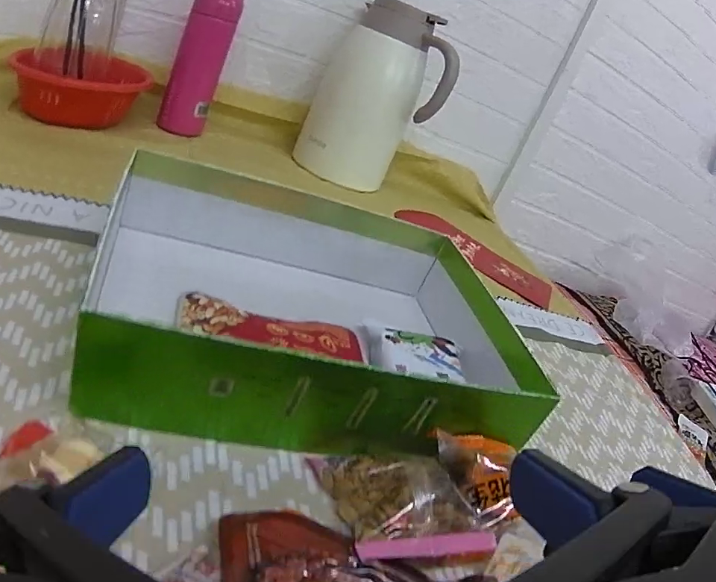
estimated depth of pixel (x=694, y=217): 1123mm
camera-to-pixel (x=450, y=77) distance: 656mm
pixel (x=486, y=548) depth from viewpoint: 256mm
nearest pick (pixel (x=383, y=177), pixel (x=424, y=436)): pixel (x=424, y=436)
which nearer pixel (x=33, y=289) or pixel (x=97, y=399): pixel (x=97, y=399)
